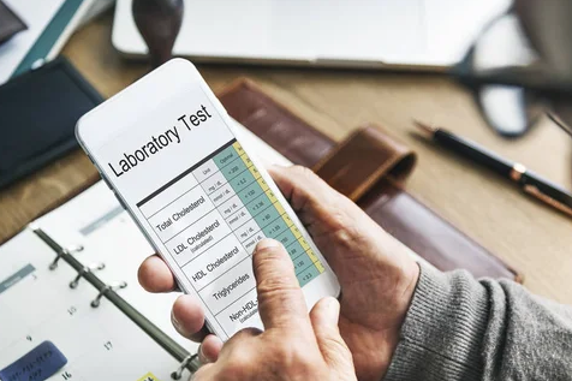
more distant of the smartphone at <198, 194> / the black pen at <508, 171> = the black pen
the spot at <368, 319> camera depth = 0.603 metres
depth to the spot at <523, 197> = 0.691 metres
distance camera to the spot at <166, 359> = 0.575 metres
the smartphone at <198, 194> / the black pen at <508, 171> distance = 0.212 metres
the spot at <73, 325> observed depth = 0.579 metres
